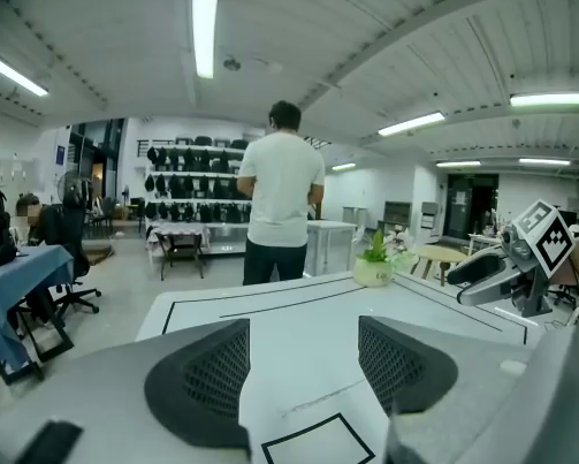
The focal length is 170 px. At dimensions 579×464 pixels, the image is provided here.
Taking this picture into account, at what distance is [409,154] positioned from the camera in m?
3.928

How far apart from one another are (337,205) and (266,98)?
4.523m

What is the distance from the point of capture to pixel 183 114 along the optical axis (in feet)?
9.086

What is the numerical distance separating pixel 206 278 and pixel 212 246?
36.50 inches

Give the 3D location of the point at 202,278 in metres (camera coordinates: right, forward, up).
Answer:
(-1.188, 2.227, -0.617)

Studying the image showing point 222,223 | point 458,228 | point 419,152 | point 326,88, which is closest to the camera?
point 326,88

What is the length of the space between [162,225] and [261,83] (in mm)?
2651

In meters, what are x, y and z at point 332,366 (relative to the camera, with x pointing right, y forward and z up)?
(0.061, 0.223, -0.208)

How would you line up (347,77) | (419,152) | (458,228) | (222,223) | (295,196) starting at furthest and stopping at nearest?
(458,228)
(419,152)
(222,223)
(347,77)
(295,196)

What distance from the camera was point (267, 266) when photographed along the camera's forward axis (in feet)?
3.639

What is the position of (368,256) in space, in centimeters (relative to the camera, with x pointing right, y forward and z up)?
(22.6, 46.5, -7.0)

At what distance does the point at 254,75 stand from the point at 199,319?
121.18 inches

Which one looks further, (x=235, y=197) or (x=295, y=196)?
(x=235, y=197)

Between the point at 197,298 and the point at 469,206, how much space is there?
7.250m

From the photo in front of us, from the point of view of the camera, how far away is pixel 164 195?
249.5 cm

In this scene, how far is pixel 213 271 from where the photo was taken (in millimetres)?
2505

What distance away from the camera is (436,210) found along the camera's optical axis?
3571mm

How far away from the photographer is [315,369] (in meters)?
0.221

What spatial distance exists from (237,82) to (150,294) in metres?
3.198

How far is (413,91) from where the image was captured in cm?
183.1

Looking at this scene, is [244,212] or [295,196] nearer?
[295,196]

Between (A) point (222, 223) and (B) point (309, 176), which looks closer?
(B) point (309, 176)

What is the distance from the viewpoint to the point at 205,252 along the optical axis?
9.114 feet
